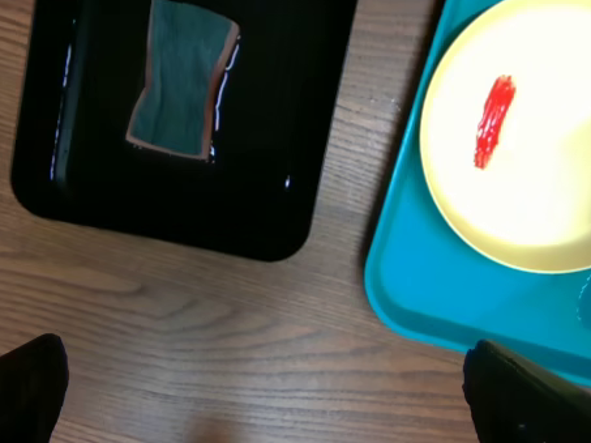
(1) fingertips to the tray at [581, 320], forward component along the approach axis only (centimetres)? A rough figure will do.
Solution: 17 centimeters or so.
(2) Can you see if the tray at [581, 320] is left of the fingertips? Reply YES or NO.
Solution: NO
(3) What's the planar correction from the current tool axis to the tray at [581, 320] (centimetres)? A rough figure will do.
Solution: Go 23 centimeters to the right and 14 centimeters down.
